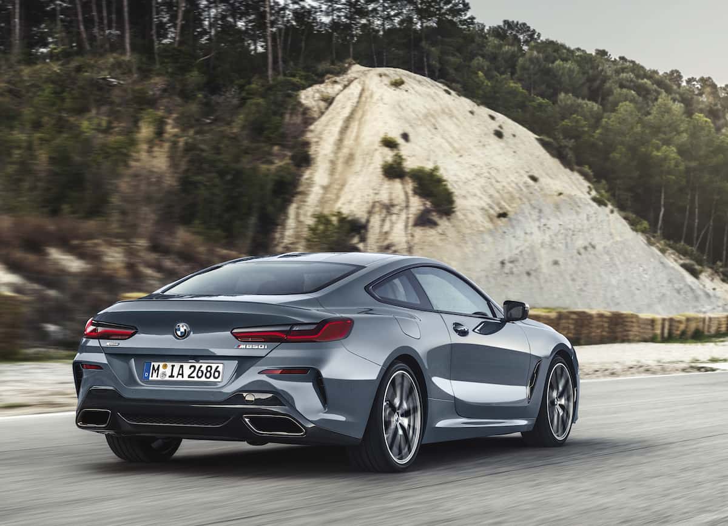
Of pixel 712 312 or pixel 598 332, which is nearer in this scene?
pixel 598 332

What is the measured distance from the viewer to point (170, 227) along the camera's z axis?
26.6 m

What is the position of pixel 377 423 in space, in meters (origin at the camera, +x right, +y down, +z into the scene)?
(0.08, 0.97, 6.20)

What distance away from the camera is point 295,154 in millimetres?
57469

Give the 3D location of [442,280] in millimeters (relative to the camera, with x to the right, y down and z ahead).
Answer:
(573, 128, 7508)

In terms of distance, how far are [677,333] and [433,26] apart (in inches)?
1945

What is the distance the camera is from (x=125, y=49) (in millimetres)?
67312

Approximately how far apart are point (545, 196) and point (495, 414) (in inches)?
2127

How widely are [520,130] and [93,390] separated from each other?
63.3 m

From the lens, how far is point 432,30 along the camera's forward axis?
7988 centimetres

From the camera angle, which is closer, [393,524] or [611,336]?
[393,524]

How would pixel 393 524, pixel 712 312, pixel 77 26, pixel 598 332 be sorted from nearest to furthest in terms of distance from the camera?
pixel 393 524 → pixel 598 332 → pixel 712 312 → pixel 77 26

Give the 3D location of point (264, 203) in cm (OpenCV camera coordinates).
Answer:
(-507, -302, 5231)

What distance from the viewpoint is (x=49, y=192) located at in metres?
29.5

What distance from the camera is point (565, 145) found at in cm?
7444

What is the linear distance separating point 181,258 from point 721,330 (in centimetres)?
2266

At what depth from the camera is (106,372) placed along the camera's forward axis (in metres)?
6.12

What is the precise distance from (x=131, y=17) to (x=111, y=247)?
181 feet

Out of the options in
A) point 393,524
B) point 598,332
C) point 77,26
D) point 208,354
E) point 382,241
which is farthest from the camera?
point 77,26

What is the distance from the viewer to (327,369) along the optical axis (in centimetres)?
591

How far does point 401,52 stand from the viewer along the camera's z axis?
7912 centimetres

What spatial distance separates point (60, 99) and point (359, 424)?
5419 centimetres
